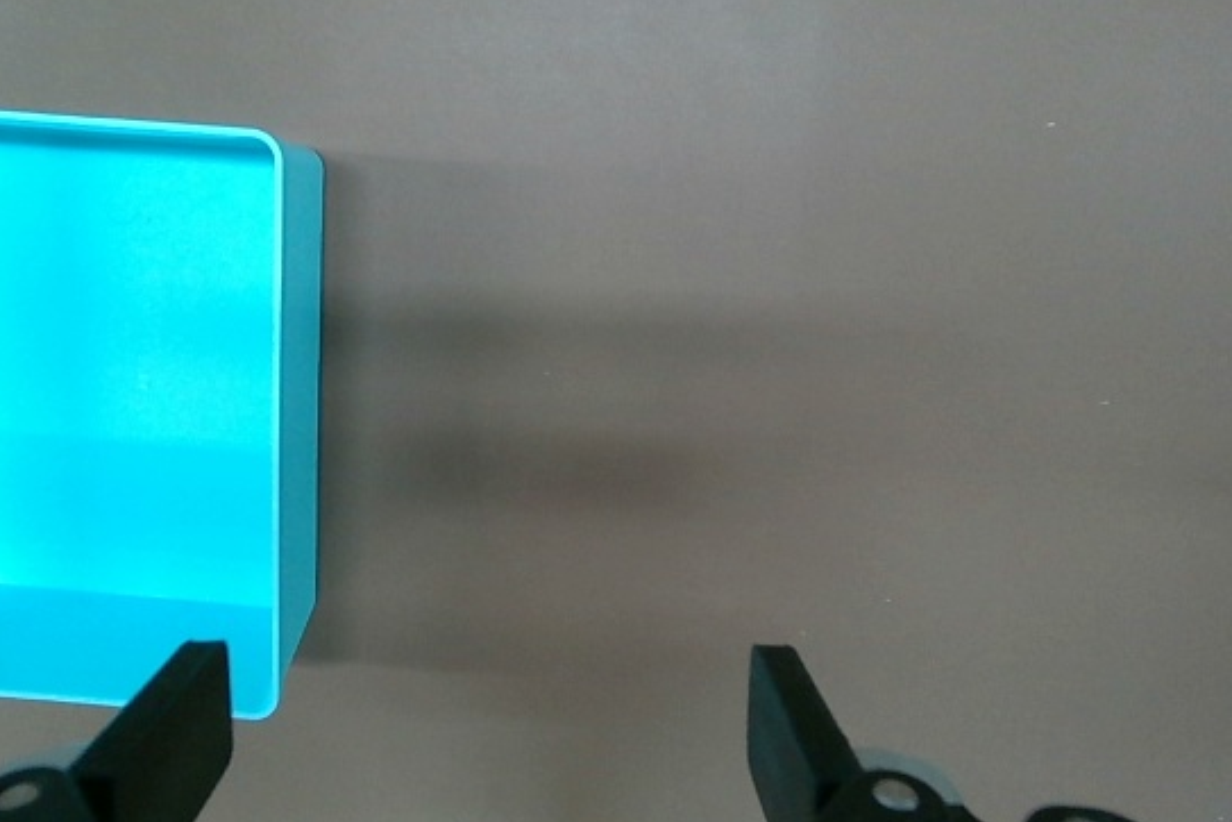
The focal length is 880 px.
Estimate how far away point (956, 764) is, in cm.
59.3
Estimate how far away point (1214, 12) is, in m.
0.492
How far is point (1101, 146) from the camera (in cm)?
50.8
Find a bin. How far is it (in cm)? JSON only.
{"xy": [69, 412], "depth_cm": 55.9}
